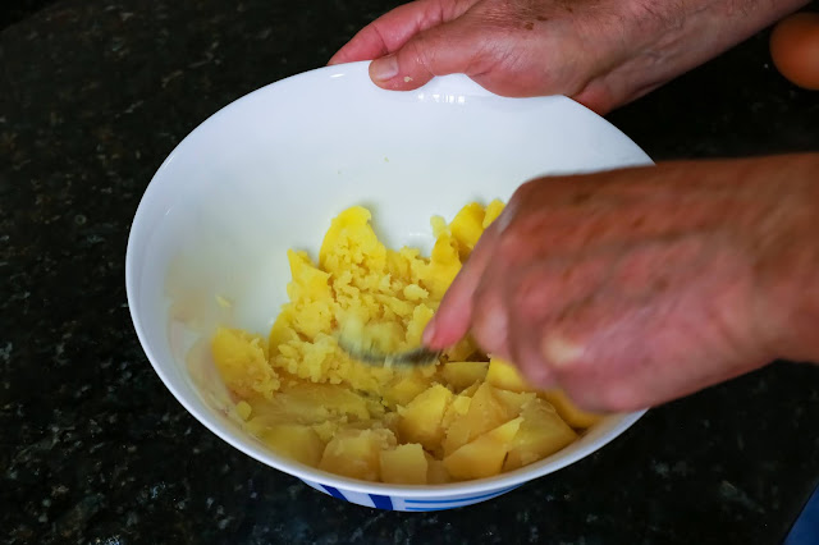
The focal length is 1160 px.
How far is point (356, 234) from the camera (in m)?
0.536
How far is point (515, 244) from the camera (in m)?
0.401
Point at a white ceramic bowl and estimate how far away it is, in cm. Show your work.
Location: (294, 205)
Endpoints: (133, 316), (586, 109)
Span in the image = sqrt((586 - 133)^2 + (316 - 109)^2) = 498 px
True span: about 22.5 cm
Depth = focal length * true span / span in the image = 1160 * 22.5 / 498 = 52.4 cm
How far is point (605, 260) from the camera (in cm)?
38.0
